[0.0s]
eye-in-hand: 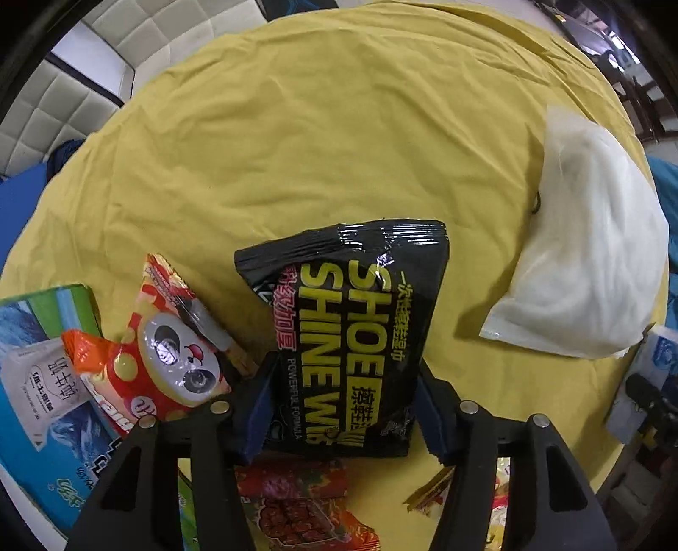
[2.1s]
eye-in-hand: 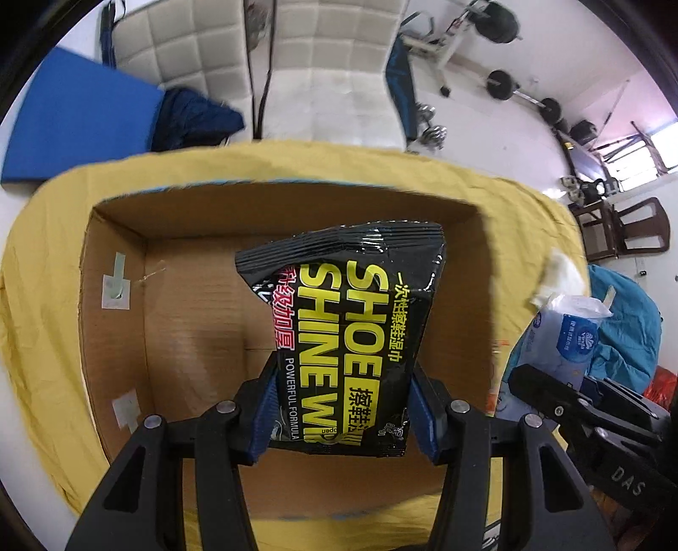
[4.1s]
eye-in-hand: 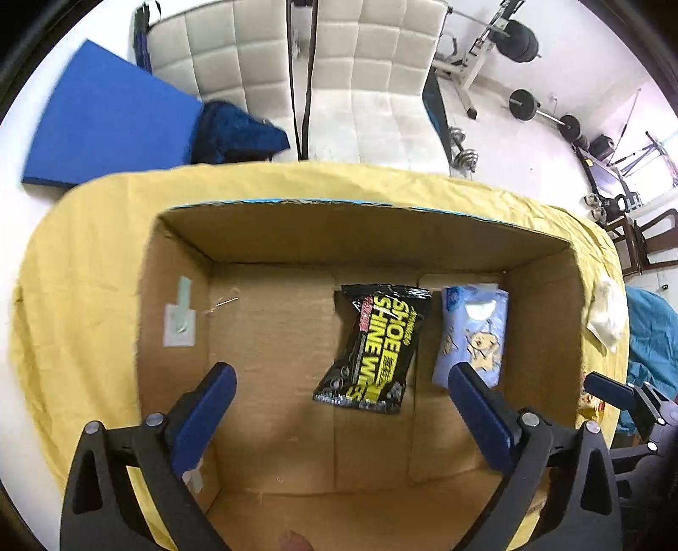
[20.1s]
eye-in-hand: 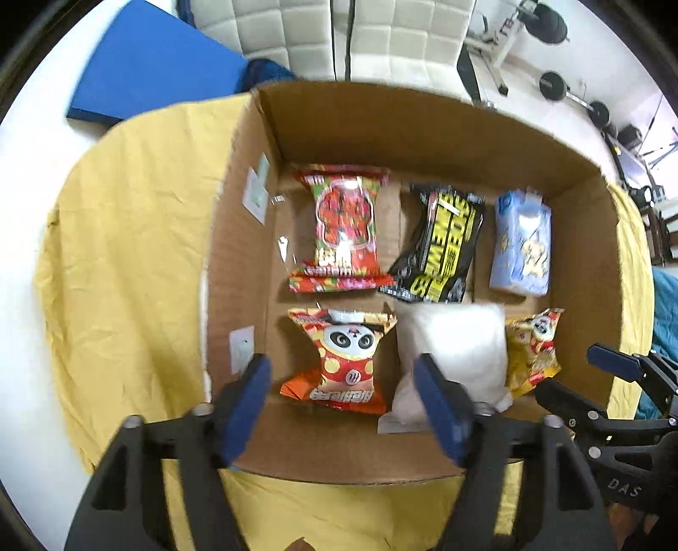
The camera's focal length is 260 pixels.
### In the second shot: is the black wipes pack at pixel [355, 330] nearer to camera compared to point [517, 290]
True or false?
true

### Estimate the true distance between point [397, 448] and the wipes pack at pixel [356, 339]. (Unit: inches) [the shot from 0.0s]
2.6in

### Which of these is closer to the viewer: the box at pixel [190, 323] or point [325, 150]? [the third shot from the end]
the box at pixel [190, 323]

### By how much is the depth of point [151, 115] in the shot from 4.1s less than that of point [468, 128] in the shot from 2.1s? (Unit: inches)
37.7in

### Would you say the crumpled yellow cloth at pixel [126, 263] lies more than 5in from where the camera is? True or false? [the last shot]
true

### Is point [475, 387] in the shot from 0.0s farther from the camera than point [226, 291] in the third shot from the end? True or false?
false

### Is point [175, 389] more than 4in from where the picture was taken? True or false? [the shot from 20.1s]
true

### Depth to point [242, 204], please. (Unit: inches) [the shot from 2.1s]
7.2in

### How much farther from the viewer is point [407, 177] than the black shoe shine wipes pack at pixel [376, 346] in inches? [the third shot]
2.5in

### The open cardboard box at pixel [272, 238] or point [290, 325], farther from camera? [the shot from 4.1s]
point [290, 325]

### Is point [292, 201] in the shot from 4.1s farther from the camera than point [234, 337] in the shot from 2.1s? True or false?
false

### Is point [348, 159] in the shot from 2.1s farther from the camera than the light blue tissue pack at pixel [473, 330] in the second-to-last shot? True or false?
true

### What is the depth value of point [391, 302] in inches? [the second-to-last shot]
8.9in

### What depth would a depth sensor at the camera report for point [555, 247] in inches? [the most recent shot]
8.6in

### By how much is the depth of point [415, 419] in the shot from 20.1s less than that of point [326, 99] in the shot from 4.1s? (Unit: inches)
20.6in

